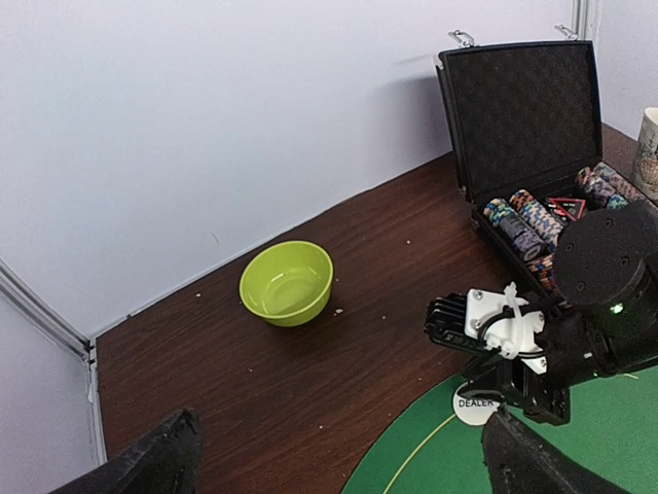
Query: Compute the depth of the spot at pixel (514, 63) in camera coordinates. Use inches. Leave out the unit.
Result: 14.9
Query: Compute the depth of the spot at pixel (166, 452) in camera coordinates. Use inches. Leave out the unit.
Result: 2.8
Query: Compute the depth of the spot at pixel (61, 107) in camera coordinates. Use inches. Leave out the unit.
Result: 11.2
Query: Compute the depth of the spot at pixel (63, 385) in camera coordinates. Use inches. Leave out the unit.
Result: 15.3
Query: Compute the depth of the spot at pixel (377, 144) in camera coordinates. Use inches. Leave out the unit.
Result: 21.0
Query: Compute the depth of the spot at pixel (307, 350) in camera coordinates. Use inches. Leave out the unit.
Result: 15.2
